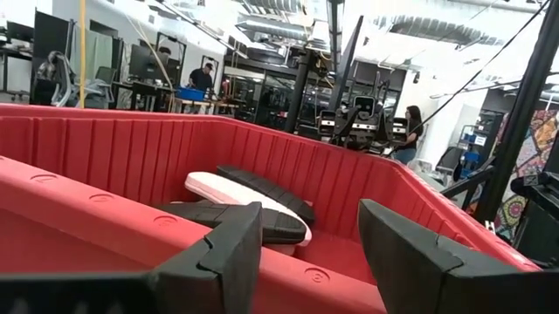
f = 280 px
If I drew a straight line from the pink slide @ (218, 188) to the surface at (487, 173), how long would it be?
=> 65.5 cm
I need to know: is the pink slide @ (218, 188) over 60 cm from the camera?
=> no
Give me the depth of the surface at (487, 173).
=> 69.6 cm
